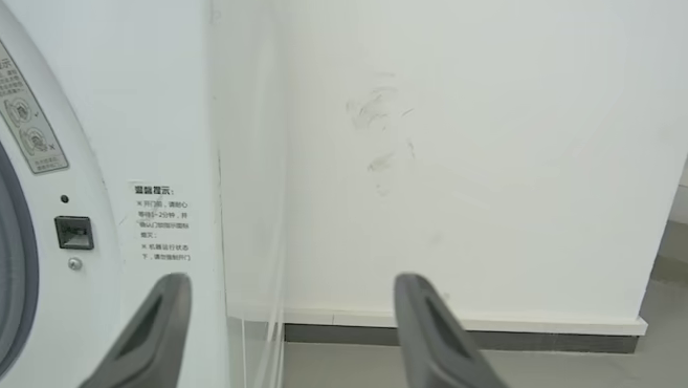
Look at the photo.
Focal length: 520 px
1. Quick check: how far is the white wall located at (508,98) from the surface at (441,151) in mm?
132 millimetres.
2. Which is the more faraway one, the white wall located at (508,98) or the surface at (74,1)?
The white wall located at (508,98).
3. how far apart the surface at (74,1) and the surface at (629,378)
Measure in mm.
1066 millimetres.
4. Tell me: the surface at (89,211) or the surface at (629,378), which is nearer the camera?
The surface at (89,211).
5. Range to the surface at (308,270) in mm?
994 millimetres.
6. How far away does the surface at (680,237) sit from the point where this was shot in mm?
1471 millimetres.
